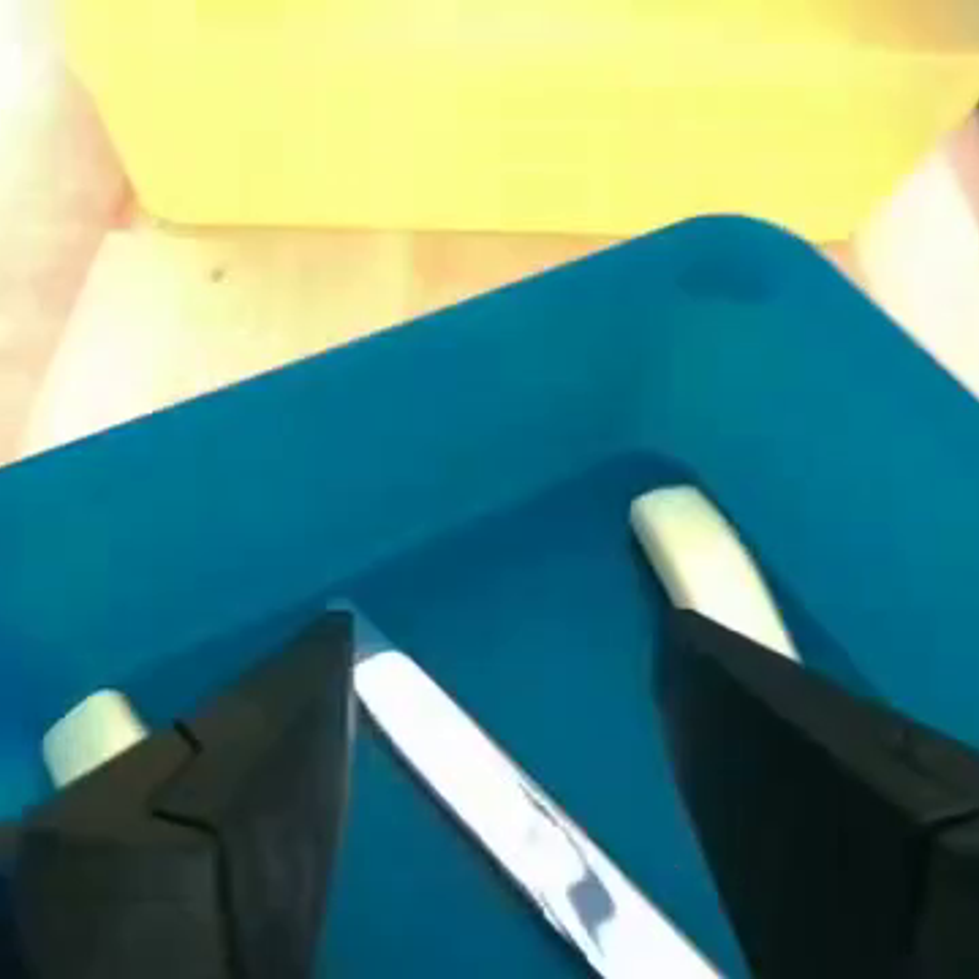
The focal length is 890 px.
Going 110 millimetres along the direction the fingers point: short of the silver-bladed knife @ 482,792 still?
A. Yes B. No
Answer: B
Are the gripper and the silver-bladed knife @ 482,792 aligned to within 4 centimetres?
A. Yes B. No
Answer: B
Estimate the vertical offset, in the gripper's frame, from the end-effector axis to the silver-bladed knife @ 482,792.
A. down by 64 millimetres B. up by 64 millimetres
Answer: A
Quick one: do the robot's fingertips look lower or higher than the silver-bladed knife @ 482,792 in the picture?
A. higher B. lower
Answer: A
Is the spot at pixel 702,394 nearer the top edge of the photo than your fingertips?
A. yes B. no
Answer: A
